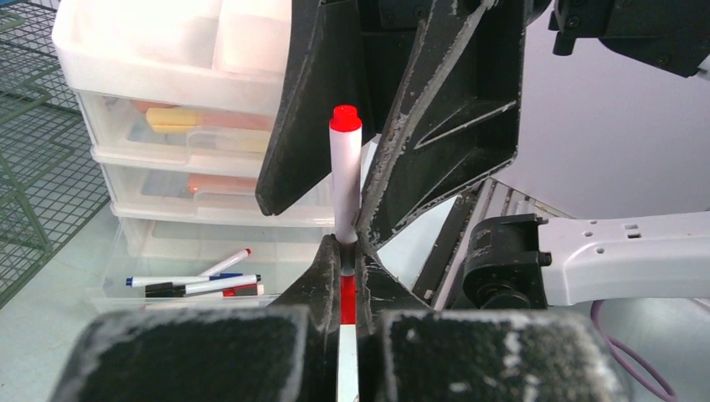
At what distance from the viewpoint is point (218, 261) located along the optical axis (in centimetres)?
40.0

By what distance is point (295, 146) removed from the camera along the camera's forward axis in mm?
142

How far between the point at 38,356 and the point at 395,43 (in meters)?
0.38

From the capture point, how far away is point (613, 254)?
0.881ft

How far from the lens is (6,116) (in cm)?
47.2

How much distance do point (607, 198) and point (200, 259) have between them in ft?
1.98

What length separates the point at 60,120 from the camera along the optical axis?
0.51m

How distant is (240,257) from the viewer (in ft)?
1.29

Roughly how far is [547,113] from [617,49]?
403 mm

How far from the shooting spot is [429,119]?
0.388 feet

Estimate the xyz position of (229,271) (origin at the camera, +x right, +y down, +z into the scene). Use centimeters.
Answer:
(-14.0, 7.6, 39.5)

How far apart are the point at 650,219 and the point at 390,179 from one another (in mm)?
278

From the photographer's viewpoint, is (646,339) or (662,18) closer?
(662,18)

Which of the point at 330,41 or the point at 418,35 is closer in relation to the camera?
the point at 418,35

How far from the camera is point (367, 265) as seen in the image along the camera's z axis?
0.11 meters

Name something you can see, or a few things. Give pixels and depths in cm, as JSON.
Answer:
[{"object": "red-capped white marker", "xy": [345, 180], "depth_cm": 11.4}, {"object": "drawer", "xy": [113, 295], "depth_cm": 35.0}]

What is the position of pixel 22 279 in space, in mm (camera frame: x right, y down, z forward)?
(-318, 73, 339)
